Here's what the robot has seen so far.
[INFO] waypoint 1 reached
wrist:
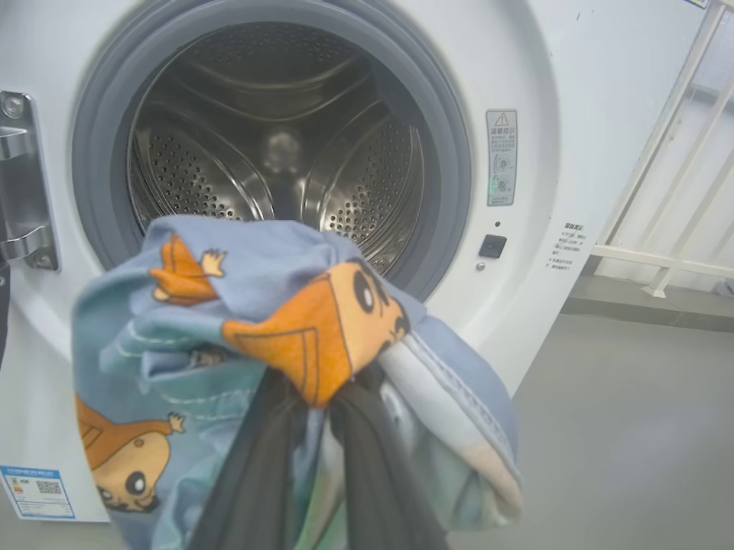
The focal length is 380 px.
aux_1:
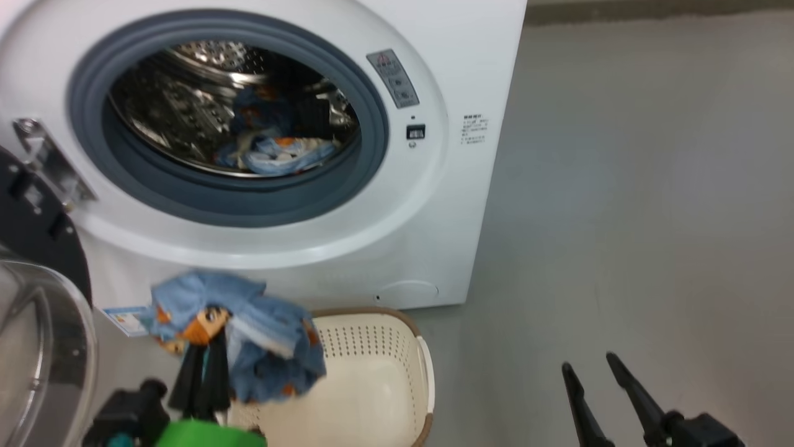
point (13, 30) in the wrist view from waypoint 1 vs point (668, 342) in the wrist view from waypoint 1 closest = point (13, 30) in the wrist view from waypoint 1
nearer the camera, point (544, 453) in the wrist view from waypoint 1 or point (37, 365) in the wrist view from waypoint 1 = point (37, 365) in the wrist view from waypoint 1
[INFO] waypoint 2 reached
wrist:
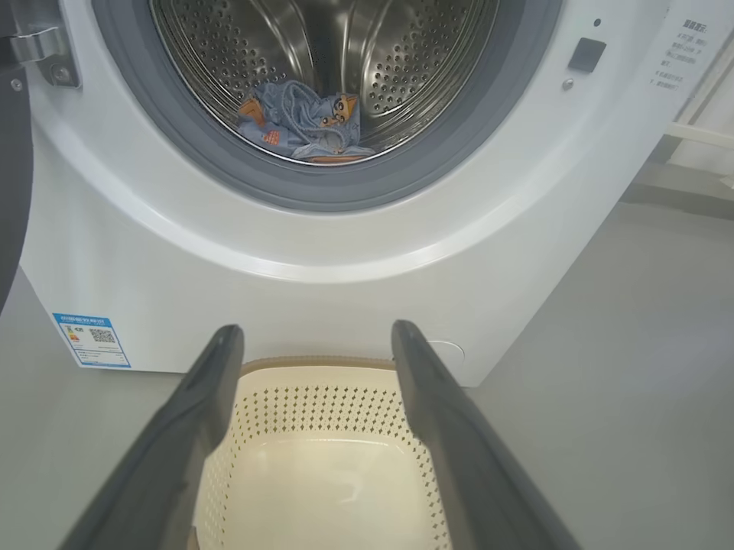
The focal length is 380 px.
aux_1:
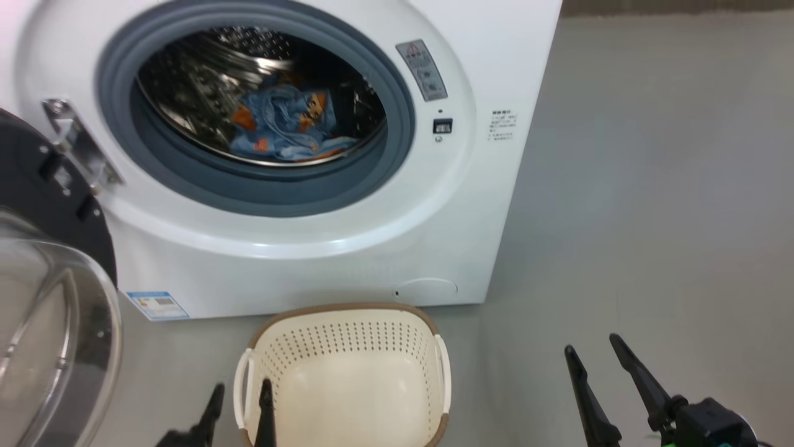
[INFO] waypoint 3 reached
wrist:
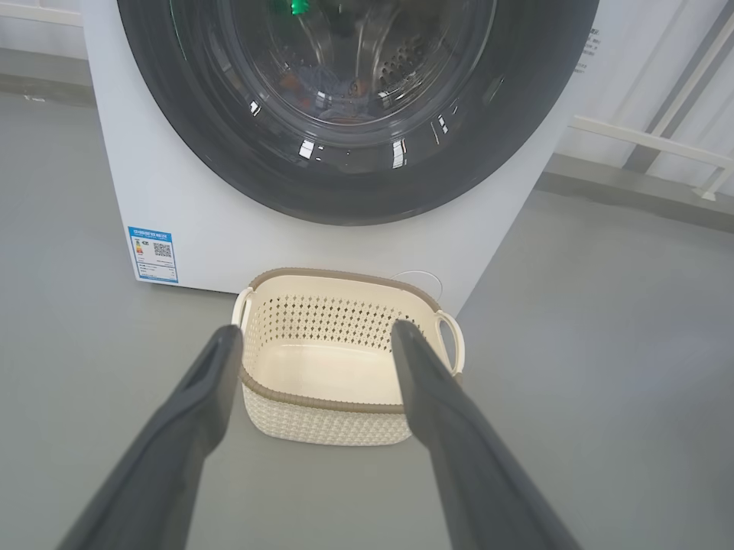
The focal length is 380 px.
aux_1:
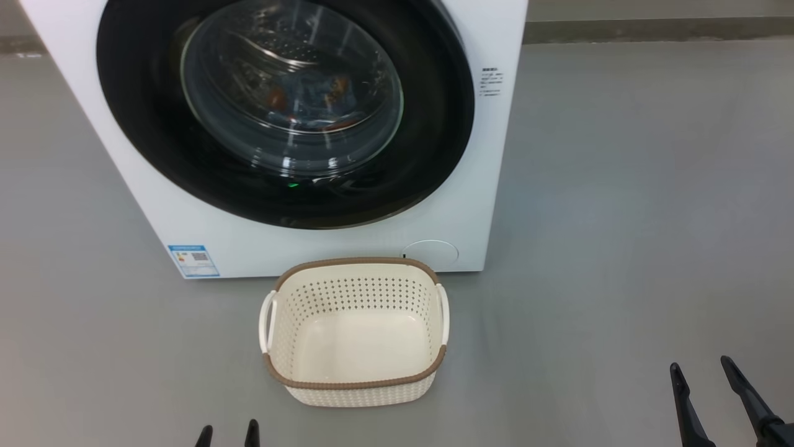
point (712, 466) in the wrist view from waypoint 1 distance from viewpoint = 83.8 centimetres
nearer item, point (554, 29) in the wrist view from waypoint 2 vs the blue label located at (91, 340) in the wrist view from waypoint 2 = point (554, 29) in the wrist view from waypoint 2
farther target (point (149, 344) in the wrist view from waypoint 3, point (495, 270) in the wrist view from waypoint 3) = point (495, 270) in the wrist view from waypoint 3
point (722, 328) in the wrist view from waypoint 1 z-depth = 149.7 centimetres
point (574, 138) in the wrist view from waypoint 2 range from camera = 32.5 centimetres
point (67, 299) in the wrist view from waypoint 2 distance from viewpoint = 36.8 centimetres
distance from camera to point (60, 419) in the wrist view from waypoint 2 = 41.7 centimetres
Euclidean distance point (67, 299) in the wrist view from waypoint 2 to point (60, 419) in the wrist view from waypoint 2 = 16.6 centimetres
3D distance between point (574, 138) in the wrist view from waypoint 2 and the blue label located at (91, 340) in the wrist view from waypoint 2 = 54.2 centimetres
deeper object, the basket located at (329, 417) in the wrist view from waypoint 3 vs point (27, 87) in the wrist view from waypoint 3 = point (27, 87) in the wrist view from waypoint 3
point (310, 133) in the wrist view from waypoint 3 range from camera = 47.1 centimetres
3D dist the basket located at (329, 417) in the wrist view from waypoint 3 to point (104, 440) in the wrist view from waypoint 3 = 27.4 centimetres
